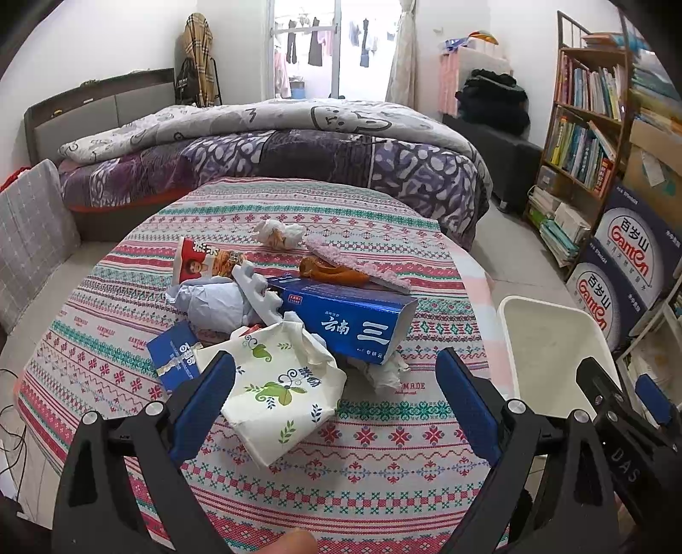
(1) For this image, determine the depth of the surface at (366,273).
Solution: 30.7 cm
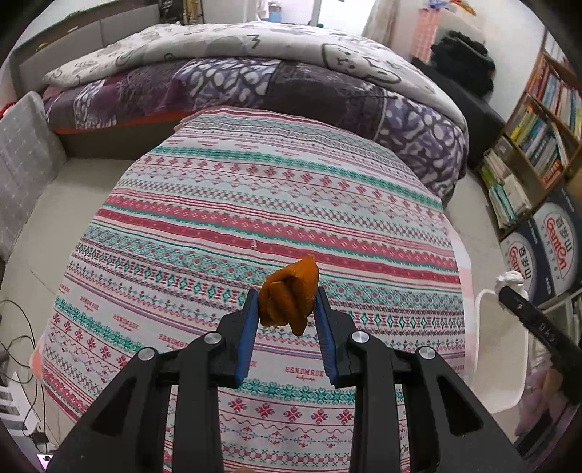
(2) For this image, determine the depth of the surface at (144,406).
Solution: 4.1 cm
